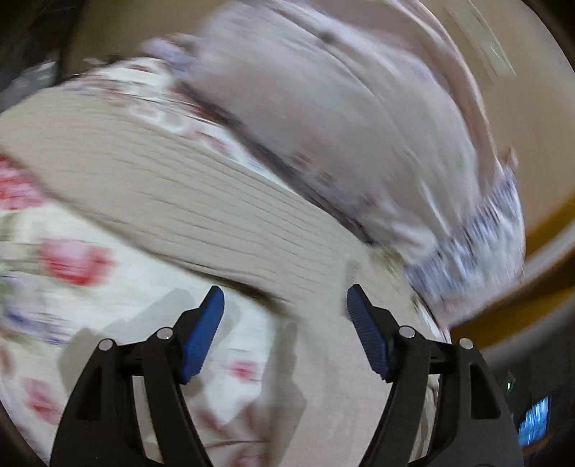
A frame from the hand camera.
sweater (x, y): x=201, y=200
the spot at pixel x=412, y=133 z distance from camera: 8 inches
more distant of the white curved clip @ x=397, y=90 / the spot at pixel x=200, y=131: not in view
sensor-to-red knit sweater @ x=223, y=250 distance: not in this picture
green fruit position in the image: not in frame
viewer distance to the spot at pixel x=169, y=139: 7 inches
